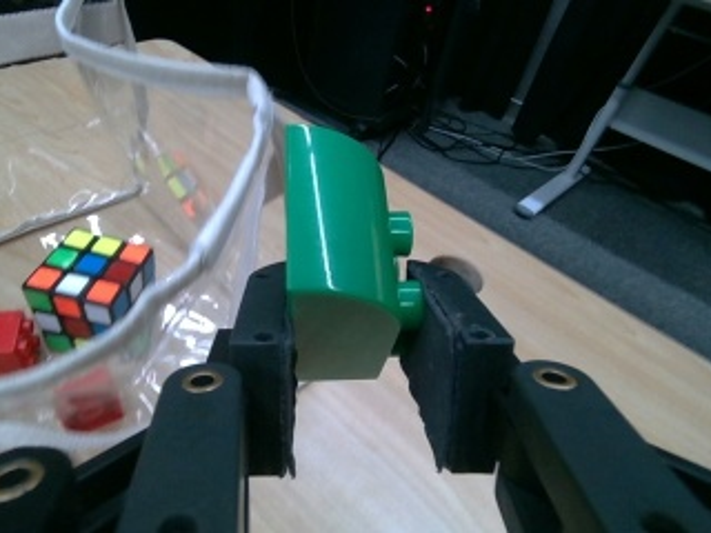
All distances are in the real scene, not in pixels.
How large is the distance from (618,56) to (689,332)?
1000 mm

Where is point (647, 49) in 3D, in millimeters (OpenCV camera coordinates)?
(897, -671, 1577)

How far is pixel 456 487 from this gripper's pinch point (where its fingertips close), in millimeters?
230

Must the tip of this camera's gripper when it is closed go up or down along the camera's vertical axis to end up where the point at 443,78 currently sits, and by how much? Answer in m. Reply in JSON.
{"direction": "up", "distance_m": 0.611}

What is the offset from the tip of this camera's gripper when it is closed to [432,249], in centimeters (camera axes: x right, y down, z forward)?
(7.0, -2.2, 33.8)

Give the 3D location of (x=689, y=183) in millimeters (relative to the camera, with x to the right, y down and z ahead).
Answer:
(1261, -317, 1950)

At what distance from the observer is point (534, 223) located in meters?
1.66

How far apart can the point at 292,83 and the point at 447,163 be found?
63.9 centimetres

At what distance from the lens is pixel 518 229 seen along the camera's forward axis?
1.62m

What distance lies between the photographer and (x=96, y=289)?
26.7cm

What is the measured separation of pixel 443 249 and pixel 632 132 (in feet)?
5.26

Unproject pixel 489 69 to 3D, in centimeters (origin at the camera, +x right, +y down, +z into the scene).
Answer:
(55.6, -82.5, 208.0)

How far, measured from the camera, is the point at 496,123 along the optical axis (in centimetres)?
214.4

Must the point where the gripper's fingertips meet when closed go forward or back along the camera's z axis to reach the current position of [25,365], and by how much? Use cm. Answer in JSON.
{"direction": "forward", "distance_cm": 15.8}

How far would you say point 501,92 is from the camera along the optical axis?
6.989 feet

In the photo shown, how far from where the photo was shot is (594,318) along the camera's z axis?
43.1 cm

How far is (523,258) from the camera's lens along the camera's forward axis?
1.540 feet

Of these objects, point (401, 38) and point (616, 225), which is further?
point (616, 225)

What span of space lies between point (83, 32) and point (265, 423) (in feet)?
1.05

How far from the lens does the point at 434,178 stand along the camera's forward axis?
1.74 m

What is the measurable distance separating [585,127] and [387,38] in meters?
0.91

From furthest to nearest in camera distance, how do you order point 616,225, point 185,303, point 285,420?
1. point 616,225
2. point 185,303
3. point 285,420

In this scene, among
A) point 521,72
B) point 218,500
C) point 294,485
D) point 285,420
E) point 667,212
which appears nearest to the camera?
point 218,500

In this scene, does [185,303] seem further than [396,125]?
No

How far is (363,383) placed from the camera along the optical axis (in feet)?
1.09

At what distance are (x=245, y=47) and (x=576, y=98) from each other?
128.3cm

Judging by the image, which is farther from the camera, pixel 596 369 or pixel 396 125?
pixel 396 125
